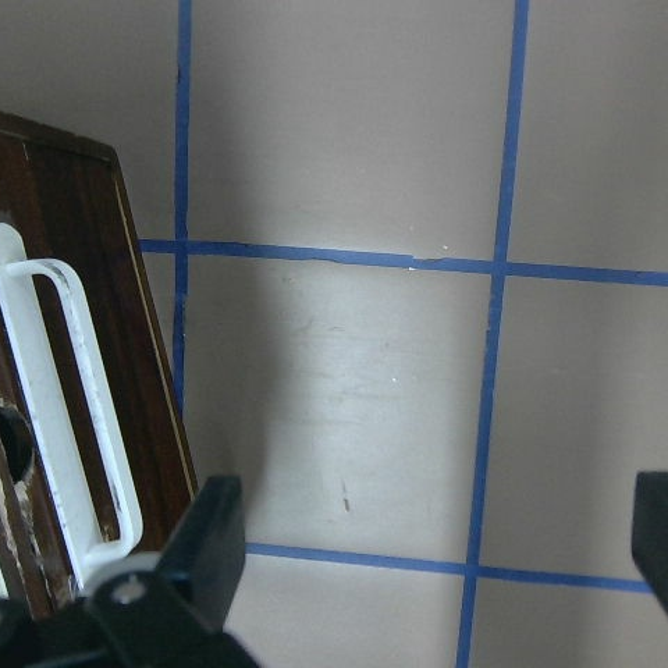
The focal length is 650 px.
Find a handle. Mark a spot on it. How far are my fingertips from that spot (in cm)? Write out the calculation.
Where the fingertips would meet: pixel (436, 489), depth ~ 15.9 cm
Handle: pixel (11, 270), depth ~ 33.0 cm
Forward = object depth - fingertip depth = 33.0 - 15.9 = 17.1 cm
Right of the fingertips ~ -20.3 cm
Down from the fingertips ~ -6.9 cm
Straight-line distance = sqrt(forward**2 + right**2 + down**2) = sqrt(17.1**2 + (-20.3)**2 + (-6.9)**2) = 27.4 cm
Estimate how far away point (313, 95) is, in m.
0.470
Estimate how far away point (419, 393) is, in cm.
49.7
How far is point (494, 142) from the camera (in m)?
0.466
